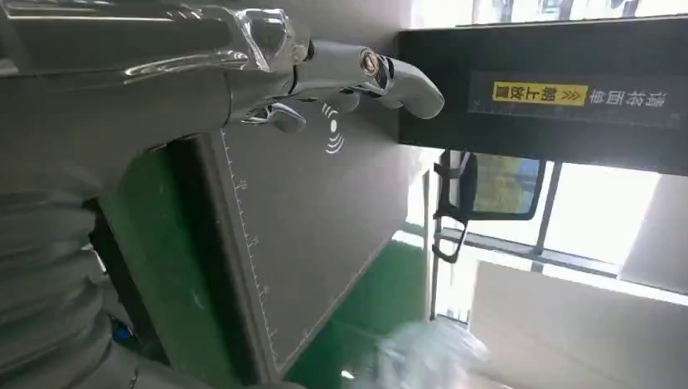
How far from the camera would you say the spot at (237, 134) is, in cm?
23.8 centimetres.
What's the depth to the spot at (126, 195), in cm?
21.1 centimetres.
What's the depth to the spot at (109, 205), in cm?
20.4 centimetres.
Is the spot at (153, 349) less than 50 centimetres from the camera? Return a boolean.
True
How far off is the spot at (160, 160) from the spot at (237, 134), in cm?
5.0 centimetres.
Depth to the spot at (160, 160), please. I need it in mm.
225 millimetres.
